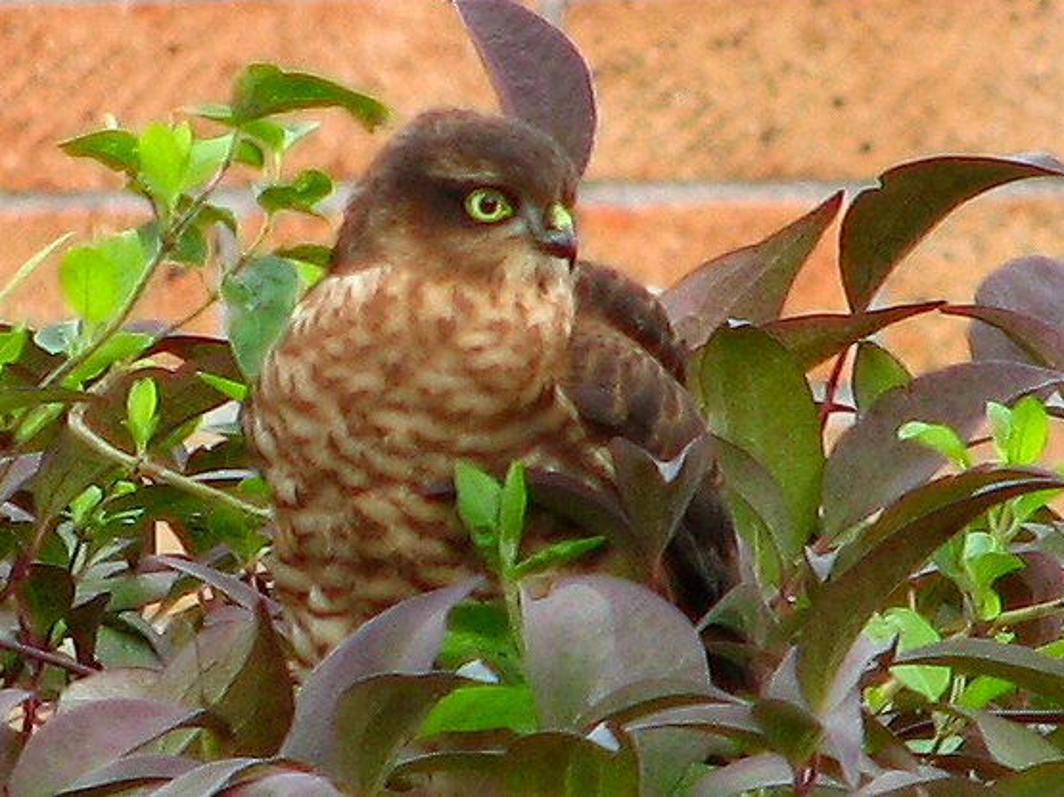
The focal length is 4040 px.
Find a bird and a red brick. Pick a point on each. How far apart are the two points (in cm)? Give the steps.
Bird: at (461, 378), depth ≈ 117.3 cm
Red brick: at (165, 71), depth ≈ 155.2 cm
Offset in the image plane ≈ 16.1 cm
Depth offset = 155.2 − 117.3 = 37.9 cm
Total distance = √(offset in the image plane² + depth offset²) = √(16.1² + 37.9²) = 41.2 cm
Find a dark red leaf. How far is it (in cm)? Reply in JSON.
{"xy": [919, 211], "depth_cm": 103.6}
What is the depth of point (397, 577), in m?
1.15
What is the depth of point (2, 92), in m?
1.56
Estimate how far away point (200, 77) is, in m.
1.55
